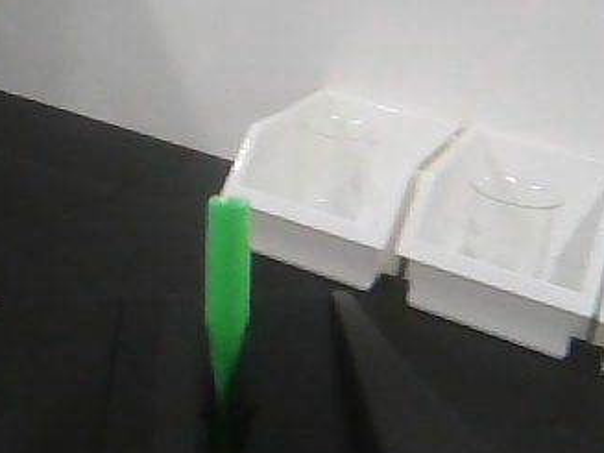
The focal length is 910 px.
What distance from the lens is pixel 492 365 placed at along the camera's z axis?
73.8 cm

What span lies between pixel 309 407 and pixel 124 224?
0.778 m

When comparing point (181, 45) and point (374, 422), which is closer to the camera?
point (374, 422)

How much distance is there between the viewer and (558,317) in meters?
0.751

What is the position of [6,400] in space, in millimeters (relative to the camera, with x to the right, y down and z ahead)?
(-188, 110, 586)

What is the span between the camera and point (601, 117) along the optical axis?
2.956ft

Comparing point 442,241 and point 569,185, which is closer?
point 442,241

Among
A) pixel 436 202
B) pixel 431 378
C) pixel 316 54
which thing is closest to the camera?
pixel 431 378

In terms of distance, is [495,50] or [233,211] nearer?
[233,211]

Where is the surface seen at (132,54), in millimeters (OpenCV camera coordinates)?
(-204, -206, 1072)

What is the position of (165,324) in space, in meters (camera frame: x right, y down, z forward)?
(-0.017, 0.012, 0.113)

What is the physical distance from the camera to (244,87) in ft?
3.385

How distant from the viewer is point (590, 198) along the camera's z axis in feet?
2.989

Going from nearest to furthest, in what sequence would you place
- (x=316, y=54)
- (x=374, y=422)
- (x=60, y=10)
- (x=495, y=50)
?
(x=374, y=422) → (x=495, y=50) → (x=316, y=54) → (x=60, y=10)

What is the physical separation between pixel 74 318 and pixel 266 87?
0.422 m

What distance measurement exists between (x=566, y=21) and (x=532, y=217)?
219 millimetres

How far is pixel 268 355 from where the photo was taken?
101 mm

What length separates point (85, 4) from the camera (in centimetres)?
107.4

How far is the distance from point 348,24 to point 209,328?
2.897ft

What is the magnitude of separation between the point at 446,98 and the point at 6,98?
1.845ft

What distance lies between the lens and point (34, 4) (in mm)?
1102

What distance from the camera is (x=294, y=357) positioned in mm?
101

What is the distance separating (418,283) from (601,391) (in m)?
0.157
